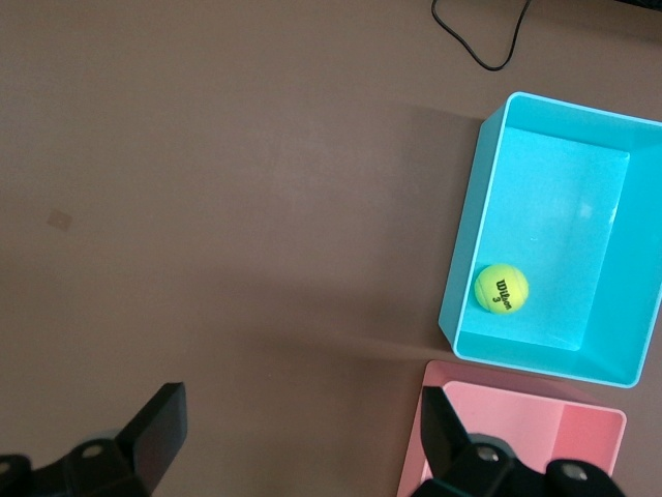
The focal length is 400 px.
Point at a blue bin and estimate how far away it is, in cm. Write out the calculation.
Location: (464, 281)
Endpoints: (535, 372), (593, 109)
Size in the image = sqrt((593 - 535)^2 + (372 - 109)^2) = 269 px
Actual size ≈ 32.0 cm
Depth = focal length * actual size / size in the image = 400 * 32.0 / 269 = 47.6 cm
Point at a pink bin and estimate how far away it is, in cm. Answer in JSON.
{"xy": [414, 456], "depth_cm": 55.3}
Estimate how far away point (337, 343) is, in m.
0.577
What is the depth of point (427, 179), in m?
0.560
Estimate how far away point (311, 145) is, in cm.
55.1
